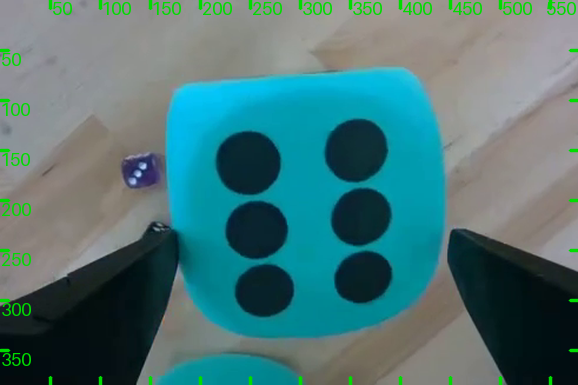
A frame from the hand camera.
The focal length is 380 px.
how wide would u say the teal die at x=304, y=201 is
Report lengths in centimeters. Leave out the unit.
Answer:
7.9
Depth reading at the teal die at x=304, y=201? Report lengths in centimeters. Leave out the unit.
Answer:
10.7
